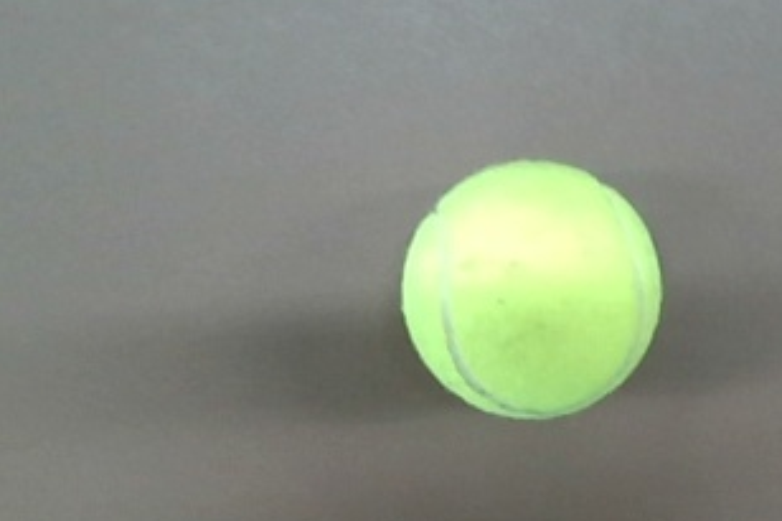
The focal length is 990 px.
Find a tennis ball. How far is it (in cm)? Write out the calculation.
Pixel: (529, 290)
Opposite edges: (441, 198), (624, 382)
Size in the image = sqrt((624 - 441)**2 + (382 - 198)**2) = 260 px
True size ~ 6.3 cm
Distance from the camera = focal length * true size / size in the image = 990 * 6.3 / 260 = 24.0 cm
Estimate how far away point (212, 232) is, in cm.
27.3
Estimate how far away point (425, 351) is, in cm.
24.1
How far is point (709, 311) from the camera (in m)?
0.281
